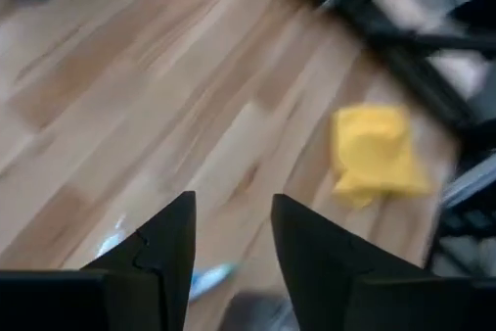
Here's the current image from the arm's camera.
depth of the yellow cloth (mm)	386
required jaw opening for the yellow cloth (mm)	100
